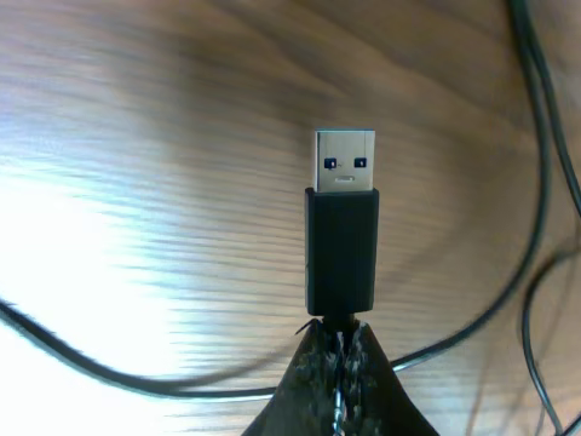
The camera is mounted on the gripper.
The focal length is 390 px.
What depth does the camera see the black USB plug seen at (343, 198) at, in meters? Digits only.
0.090
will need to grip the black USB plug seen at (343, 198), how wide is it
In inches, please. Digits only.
0.6
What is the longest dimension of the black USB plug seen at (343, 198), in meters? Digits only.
0.043
